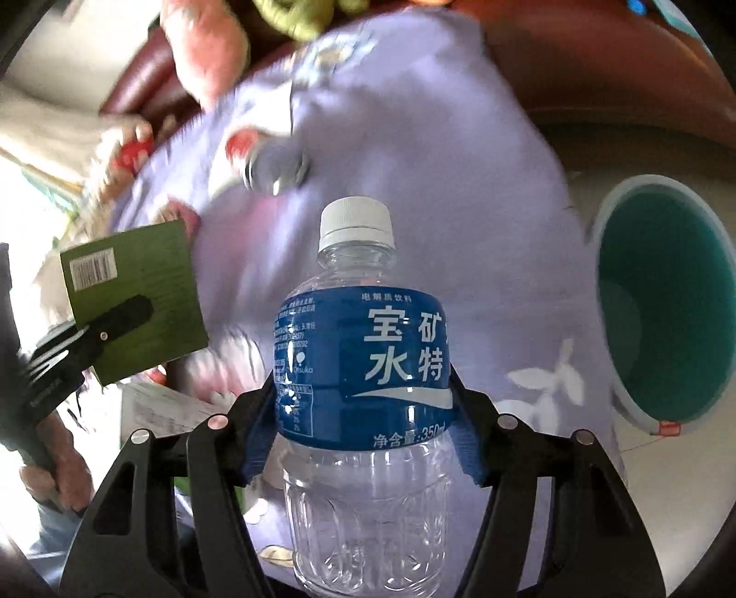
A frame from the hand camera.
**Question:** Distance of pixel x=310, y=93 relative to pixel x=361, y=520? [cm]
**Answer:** 36.6

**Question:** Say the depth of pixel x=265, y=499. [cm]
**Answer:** 16.8

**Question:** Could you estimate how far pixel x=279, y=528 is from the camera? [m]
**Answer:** 0.156

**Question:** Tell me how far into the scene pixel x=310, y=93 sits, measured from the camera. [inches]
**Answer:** 10.3

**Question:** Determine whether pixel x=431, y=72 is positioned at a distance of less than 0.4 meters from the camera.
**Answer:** Yes.

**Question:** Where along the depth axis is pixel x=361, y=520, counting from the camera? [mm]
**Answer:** 62

